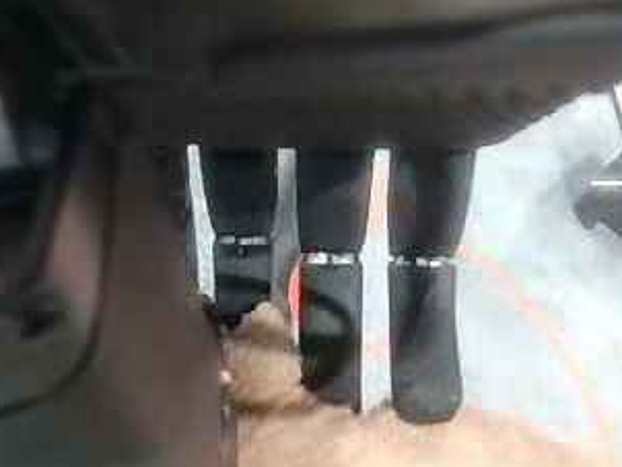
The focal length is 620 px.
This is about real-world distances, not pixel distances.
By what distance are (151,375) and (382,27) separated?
4.5 cm

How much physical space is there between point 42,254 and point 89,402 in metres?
0.019

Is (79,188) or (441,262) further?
(441,262)

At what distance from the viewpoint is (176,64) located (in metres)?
0.061

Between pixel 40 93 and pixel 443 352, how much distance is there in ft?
0.286

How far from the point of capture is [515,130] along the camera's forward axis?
0.256 feet

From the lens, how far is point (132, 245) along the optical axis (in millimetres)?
68

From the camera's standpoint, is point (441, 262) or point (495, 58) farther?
point (441, 262)

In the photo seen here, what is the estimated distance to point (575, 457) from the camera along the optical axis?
0.455 feet

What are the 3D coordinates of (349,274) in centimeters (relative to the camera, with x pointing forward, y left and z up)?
(12.4, -0.7, -0.8)

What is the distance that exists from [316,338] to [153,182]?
0.058 meters

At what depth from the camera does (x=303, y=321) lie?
0.125 metres

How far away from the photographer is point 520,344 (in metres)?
0.287

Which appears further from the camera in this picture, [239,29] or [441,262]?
[441,262]

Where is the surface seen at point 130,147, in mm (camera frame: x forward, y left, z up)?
(70, 20, 10)

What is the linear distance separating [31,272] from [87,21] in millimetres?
23

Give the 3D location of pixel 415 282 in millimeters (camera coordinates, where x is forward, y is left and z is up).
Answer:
(123, -20, -10)

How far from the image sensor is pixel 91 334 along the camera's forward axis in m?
0.060

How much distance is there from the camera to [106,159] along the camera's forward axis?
0.065 meters

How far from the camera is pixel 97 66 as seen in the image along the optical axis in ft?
0.201

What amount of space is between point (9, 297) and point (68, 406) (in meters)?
0.016
